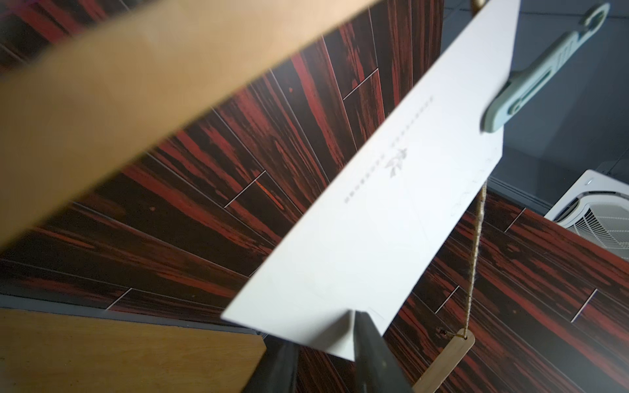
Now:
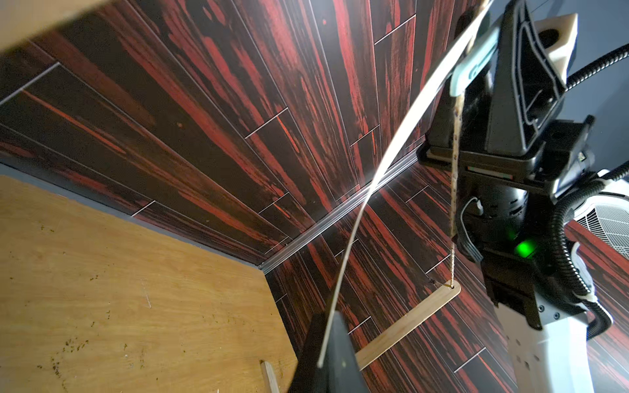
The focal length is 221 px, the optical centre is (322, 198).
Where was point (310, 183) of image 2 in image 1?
hidden
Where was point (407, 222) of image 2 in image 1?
hidden
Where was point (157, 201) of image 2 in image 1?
[134, 288]
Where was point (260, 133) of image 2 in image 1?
[240, 199]
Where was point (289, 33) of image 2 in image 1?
[257, 106]
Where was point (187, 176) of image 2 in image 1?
[165, 256]
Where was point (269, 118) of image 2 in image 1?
[247, 184]
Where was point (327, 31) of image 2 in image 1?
[295, 97]
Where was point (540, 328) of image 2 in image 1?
out of view
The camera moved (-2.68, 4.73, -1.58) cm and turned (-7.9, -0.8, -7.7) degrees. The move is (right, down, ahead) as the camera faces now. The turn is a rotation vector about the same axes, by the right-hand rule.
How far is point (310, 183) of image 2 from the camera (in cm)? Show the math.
In image 1: hidden, so can't triangulate
Depth by eye ≈ 67.7 cm
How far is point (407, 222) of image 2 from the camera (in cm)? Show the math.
In image 1: hidden, so can't triangulate
Depth by eye ≈ 79.6 cm
